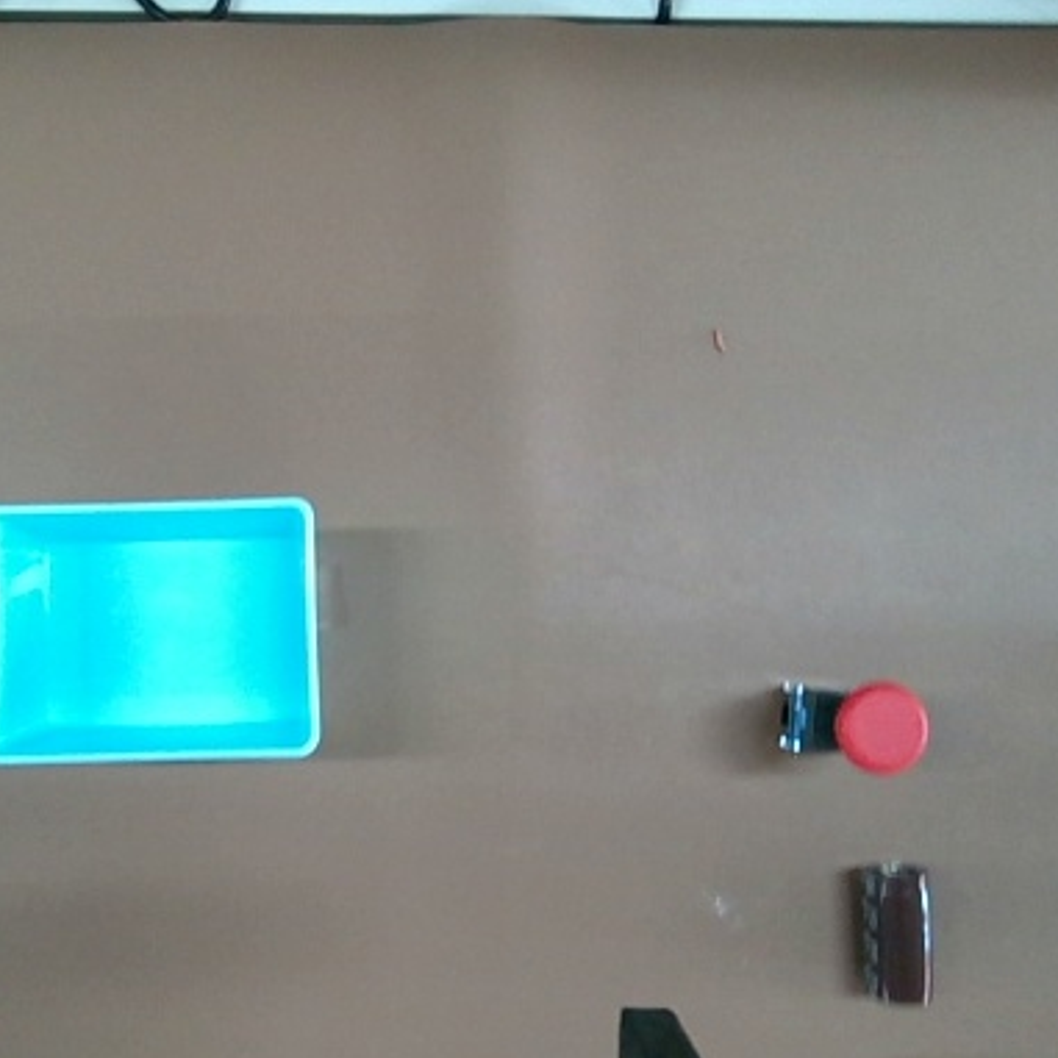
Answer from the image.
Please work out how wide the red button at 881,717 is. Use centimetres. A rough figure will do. 4 centimetres
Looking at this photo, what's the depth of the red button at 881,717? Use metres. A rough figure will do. 0.45 metres
